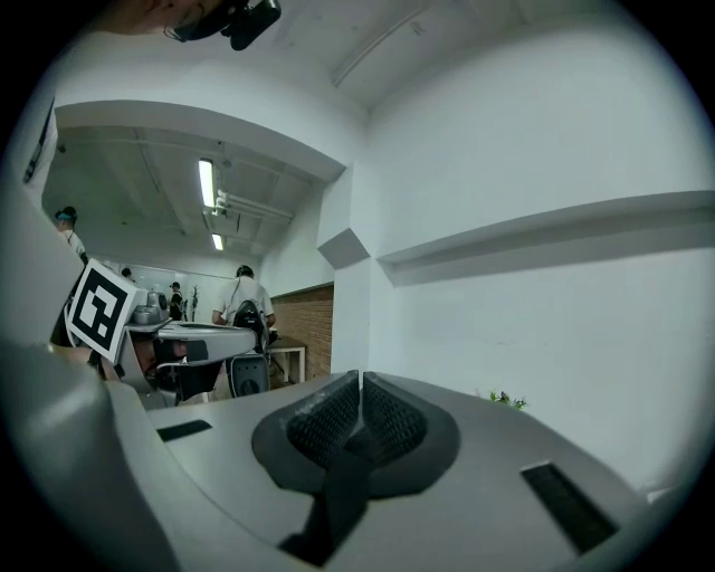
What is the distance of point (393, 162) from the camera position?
1013 mm

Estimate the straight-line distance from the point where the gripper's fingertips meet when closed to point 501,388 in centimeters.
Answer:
82.5

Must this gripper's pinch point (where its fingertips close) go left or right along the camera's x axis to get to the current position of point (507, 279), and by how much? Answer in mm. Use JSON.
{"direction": "right", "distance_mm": 646}

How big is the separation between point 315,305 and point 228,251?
5080 mm

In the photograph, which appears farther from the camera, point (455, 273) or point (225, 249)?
point (225, 249)

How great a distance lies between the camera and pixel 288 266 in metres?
2.781

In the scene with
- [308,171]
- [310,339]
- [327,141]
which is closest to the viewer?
[327,141]

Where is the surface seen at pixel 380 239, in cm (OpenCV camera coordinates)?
(15.0, -30.2, 102.8)

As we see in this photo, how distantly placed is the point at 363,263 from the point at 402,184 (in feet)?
1.818

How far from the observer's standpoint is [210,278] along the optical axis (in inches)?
182.88

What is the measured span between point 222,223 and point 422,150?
500.0cm

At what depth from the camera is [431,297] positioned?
85.8 cm

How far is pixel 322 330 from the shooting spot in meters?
2.007

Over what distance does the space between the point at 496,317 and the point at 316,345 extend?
195.8cm

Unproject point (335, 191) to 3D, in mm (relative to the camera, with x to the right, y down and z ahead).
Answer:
(-160, -738, 1185)

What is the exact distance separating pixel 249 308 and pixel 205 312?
4.929 meters

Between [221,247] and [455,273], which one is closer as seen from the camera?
[455,273]

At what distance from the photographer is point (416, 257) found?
3.136 feet

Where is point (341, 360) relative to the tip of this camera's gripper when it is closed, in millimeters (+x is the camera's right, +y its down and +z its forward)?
(-103, 470, 1048)

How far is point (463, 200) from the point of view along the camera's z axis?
24.76 inches

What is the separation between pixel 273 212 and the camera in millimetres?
3096

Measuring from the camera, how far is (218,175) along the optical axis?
218.1cm

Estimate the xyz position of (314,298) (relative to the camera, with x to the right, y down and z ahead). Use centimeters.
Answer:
(-56.8, 15.1, 223.2)

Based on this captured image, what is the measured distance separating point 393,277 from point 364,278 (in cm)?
19.7

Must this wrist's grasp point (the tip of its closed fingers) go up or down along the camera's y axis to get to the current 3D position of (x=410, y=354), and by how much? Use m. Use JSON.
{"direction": "down", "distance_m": 0.335}

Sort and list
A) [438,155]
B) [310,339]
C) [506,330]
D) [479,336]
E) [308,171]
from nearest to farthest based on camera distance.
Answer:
[506,330] < [479,336] < [438,155] < [308,171] < [310,339]

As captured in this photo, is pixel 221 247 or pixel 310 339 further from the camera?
pixel 221 247
